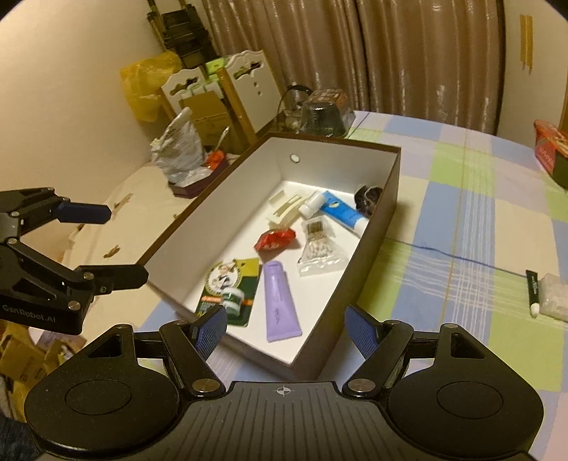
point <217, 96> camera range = 103.1 centimetres
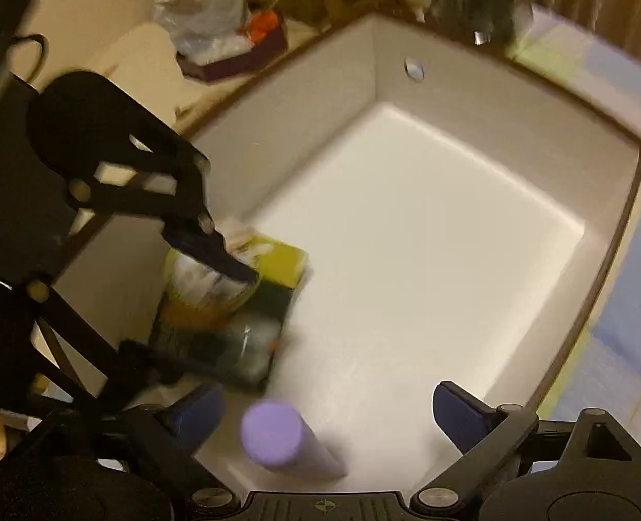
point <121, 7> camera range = 108.6 centimetres
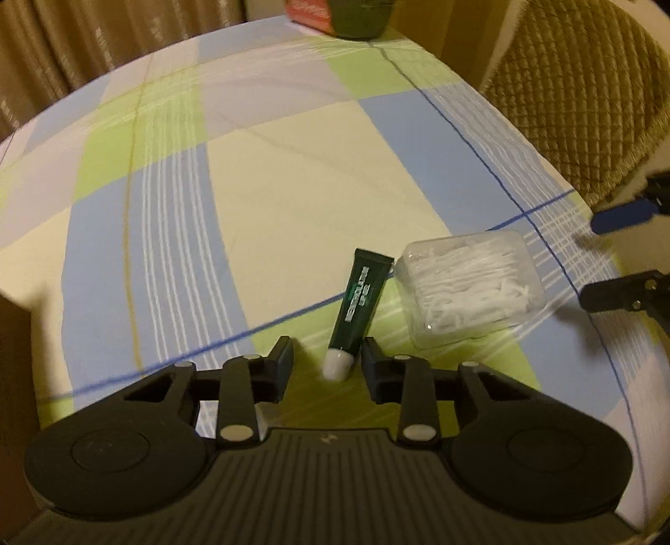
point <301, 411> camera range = 15.2 centimetres
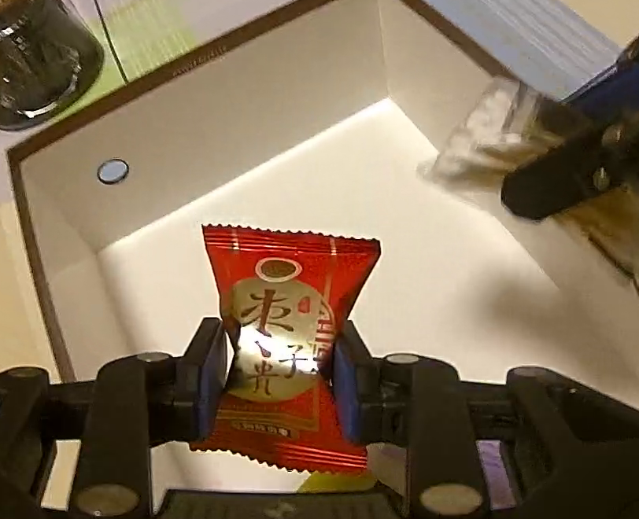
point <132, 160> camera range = 33.8 centimetres
